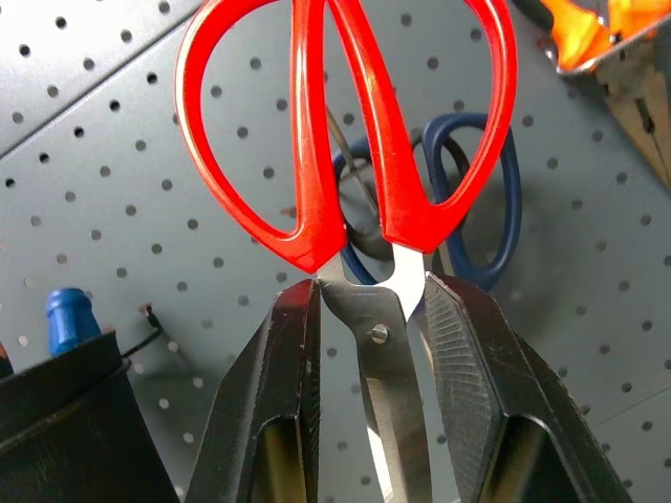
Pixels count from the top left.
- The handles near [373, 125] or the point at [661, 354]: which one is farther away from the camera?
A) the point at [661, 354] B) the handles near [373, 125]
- A
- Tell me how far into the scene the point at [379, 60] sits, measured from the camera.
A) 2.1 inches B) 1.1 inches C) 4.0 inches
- C
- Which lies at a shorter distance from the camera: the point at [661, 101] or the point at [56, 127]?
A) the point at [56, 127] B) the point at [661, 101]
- B
